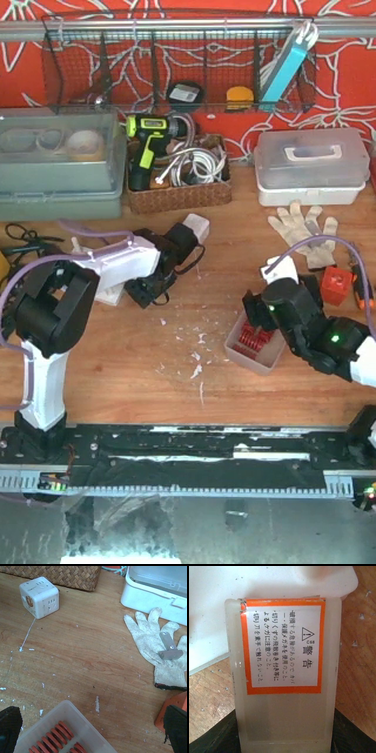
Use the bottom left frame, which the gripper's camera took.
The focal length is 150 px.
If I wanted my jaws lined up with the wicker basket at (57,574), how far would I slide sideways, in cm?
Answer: Left 8.9 cm
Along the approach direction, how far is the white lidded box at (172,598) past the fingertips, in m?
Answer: Approx. 0.301 m
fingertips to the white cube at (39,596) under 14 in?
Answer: Yes
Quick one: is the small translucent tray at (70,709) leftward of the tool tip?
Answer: Yes
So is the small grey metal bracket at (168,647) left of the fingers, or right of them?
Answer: Right
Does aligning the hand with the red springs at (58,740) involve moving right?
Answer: No
